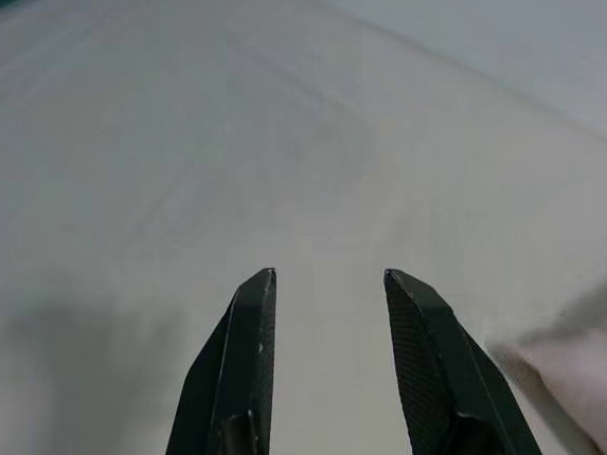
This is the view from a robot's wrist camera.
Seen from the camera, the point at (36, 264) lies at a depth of 0.34 m.
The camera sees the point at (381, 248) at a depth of 0.42 m.
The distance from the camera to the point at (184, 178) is 0.42 m.
